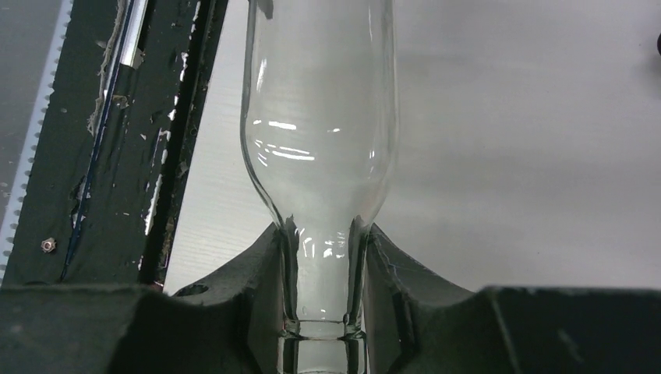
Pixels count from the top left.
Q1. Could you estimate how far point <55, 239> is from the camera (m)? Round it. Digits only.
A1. 0.26

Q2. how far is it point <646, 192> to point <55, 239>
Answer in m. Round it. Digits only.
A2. 0.42

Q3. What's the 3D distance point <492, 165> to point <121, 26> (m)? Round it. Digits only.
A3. 0.31

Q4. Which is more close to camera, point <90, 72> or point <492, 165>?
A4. point <492, 165>

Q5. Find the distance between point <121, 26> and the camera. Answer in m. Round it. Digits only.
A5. 0.28

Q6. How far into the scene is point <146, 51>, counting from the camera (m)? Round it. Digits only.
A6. 0.28

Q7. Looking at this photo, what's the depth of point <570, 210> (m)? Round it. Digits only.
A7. 0.22

